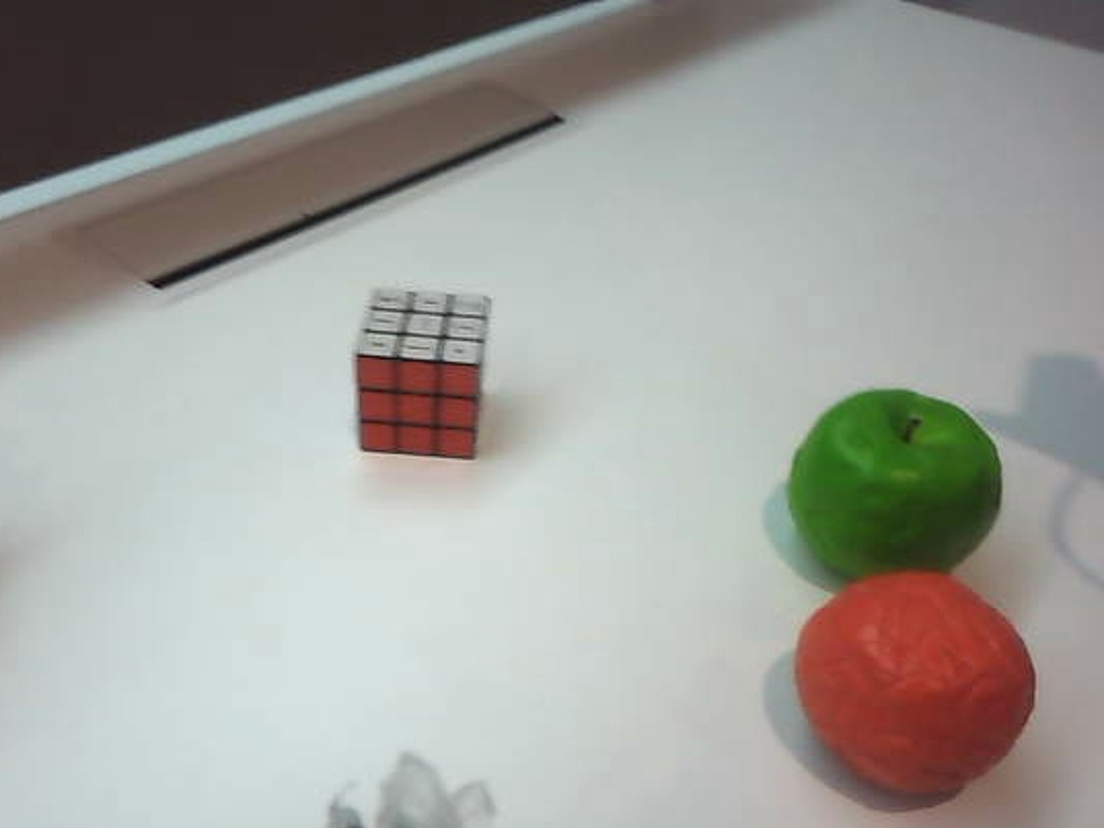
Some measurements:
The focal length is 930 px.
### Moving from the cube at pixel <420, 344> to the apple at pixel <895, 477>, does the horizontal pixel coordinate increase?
Yes.

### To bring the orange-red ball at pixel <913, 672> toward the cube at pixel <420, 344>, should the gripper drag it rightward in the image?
No.

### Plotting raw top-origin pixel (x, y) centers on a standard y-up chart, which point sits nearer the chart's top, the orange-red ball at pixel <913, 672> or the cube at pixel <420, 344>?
The orange-red ball.

